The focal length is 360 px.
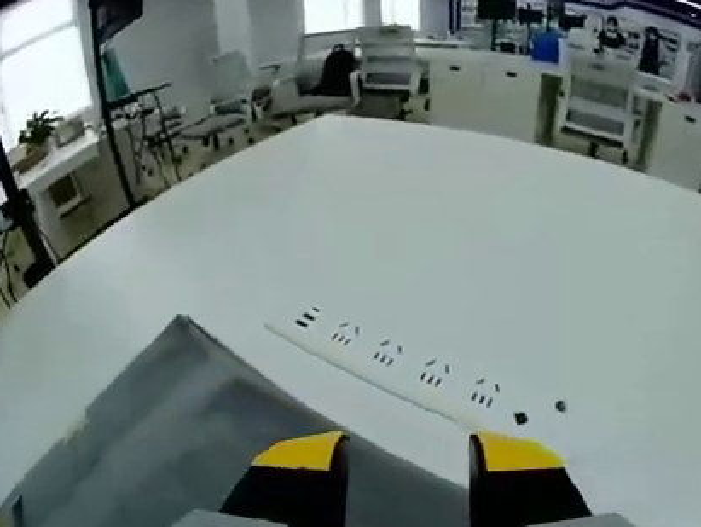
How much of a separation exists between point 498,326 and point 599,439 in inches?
5.19

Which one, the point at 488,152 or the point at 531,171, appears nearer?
the point at 531,171

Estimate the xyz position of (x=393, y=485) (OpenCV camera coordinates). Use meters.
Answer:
(0.023, 0.139, 0.195)

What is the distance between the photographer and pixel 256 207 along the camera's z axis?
1.725 feet

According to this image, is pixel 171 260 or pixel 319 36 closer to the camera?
pixel 171 260

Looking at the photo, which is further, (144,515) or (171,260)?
(171,260)

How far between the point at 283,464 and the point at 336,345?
0.712ft

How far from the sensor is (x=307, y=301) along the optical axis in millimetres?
346

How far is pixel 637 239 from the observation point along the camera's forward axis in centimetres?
35.8

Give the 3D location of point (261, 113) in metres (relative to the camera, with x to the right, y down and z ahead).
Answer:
(-0.919, -1.497, 3.328)

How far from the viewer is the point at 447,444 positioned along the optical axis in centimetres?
21.3

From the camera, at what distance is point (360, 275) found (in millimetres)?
367

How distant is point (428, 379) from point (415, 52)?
263.3 centimetres

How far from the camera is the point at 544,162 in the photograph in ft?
1.842

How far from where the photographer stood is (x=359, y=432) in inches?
9.10

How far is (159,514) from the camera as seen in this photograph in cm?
18.3

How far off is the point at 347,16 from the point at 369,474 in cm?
590.2

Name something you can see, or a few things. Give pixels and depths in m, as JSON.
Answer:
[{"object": "table", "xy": [599, 268], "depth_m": 0.326}, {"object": "towel", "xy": [157, 442], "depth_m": 0.233}]
